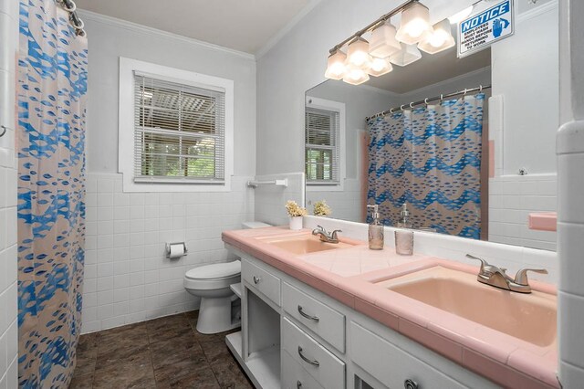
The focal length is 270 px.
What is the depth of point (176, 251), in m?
2.539
